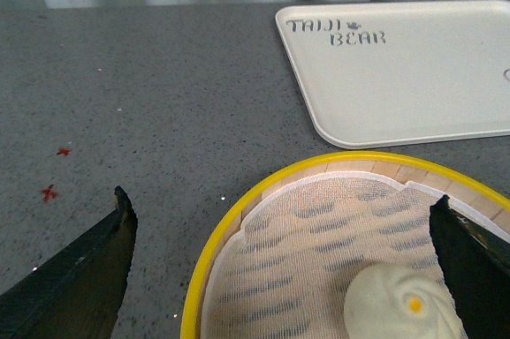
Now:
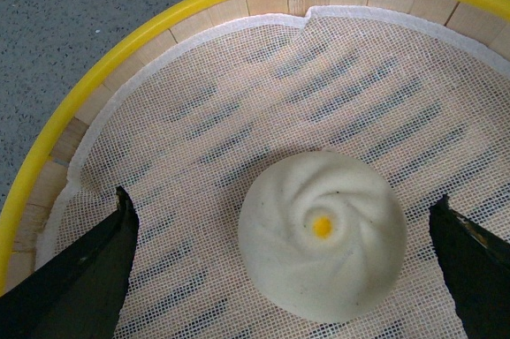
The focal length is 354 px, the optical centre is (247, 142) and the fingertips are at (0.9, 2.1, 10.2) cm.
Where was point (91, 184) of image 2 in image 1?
[245, 237]
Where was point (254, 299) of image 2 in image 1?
out of view
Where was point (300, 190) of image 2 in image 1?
[401, 281]
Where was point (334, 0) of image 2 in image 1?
[425, 182]
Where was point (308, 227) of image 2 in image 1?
[406, 302]
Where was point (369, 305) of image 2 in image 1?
out of view
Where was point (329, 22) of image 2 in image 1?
[417, 193]
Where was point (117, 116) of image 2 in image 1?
[275, 200]
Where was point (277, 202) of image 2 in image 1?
[385, 284]
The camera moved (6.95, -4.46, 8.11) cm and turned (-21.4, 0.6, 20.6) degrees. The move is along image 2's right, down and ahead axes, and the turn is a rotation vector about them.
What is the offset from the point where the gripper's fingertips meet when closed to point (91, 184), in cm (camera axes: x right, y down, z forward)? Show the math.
In image 1: (245, 237)
Lens distortion: small
Without the rotation = (245, 237) rotated by (21.4, -0.6, -20.6) degrees = (251, 101)
Parallax in x = 251 - 91 = 160 px
Pixels from centre = 251 - 247 = 4 px
Depth = (focal length × move right - pixels from centre × move ahead) / parallax = (354 × 6.95 - 4 × 8.11) / 160 = (2460.3 - 32.44) / 160 = 2427.86 / 160 = 15.2 cm
Right of the camera = (x - centre x) × depth / focal length = (91 - 247) × 15.2 / 354 = -6.7 cm
Down from the camera = (y - centre y) × depth / focal length = (184 - 142) × 15.2 / 354 = 1.8 cm
From the fingertips = (right, down, depth) - fingertips = (-6.7, 1.8, 15.2) - (0.9, 2.1, 10.2) = (-7.6, -0.3, 5.0) cm
Between the fingers? no
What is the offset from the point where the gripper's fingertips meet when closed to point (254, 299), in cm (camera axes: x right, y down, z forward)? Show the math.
In image 1: out of view, so can't triangulate
Depth by eye ≈ 13.4 cm
Right of the camera = (x - centre x) × depth / focal length = (254 - 247) × 13.4 / 354 = 0.3 cm
Down from the camera = (y - centre y) × depth / focal length = (299 - 142) × 13.4 / 354 = 5.9 cm
From the fingertips = (right, down, depth) - fingertips = (0.3, 5.9, 13.4) - (0.9, 2.1, 10.2) = (-0.6, 3.8, 3.2) cm
Between the fingers? no
